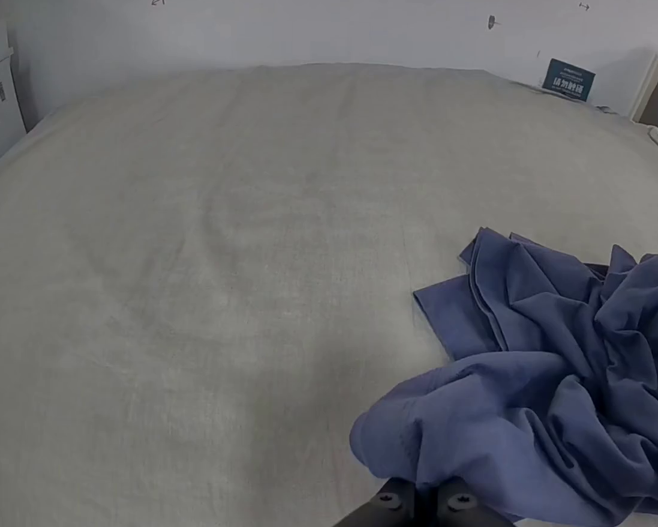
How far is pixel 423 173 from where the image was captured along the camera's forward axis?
374 millimetres

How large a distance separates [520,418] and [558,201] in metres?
0.317

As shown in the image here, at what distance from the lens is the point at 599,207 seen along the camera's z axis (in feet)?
1.120

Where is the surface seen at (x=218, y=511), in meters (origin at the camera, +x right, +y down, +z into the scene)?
(-0.071, 0.129, 0.151)

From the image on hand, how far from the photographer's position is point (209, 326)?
239 millimetres

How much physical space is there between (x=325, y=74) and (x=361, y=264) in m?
0.641

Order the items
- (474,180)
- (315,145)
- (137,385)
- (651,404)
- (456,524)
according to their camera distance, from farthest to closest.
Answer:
(315,145) > (474,180) > (137,385) > (651,404) > (456,524)

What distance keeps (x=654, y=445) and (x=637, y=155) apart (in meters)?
0.707

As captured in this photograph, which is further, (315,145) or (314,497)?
(315,145)

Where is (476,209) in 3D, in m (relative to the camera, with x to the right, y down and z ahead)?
(0.147, -0.060, 0.326)

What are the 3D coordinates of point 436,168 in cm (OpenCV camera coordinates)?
(12.0, -11.6, 38.3)

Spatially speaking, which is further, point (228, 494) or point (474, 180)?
point (474, 180)

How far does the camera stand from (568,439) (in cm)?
12.3

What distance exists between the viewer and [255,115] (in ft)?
1.696

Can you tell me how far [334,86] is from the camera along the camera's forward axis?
2.093ft

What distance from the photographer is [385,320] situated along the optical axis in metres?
0.234

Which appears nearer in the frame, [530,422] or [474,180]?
[530,422]

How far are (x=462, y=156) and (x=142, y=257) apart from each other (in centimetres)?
37.9

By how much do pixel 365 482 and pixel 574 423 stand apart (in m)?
0.118

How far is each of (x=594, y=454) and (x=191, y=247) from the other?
0.332 metres

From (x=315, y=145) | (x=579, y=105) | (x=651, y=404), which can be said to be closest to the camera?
(x=651, y=404)

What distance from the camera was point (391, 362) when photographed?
211 millimetres

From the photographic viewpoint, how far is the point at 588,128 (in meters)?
0.580
